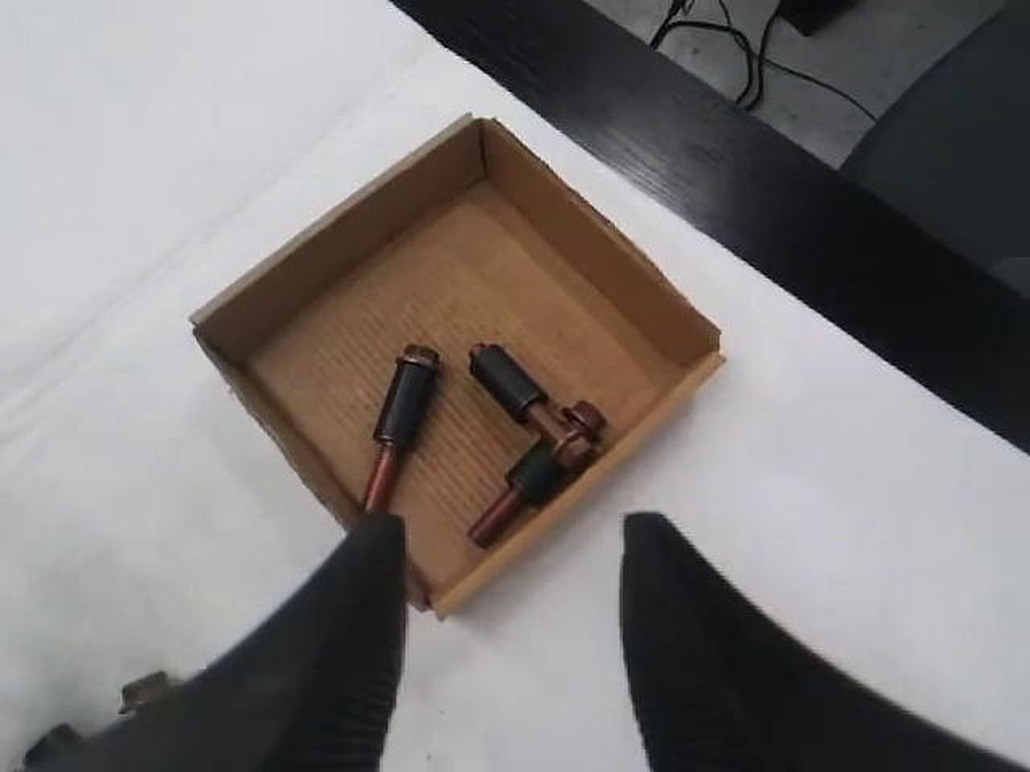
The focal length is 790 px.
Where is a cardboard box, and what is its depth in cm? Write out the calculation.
Position in the image: (340, 242)
Edge pixels: (303, 482), (604, 219)
Span in the image = √((604 - 303)² + (482 - 219)²) = 400 px
Real span ≈ 16.1 cm
Depth = focal length × real span / span in the image = 790 × 16.1 / 400 = 31.8 cm
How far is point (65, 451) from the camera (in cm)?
33.2
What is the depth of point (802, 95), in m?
1.297
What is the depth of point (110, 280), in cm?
35.8
